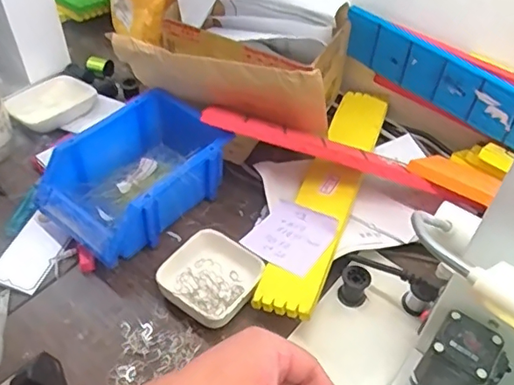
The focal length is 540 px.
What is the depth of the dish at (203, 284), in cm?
51.8
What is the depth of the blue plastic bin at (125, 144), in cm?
57.7
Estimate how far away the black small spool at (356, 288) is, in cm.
51.9
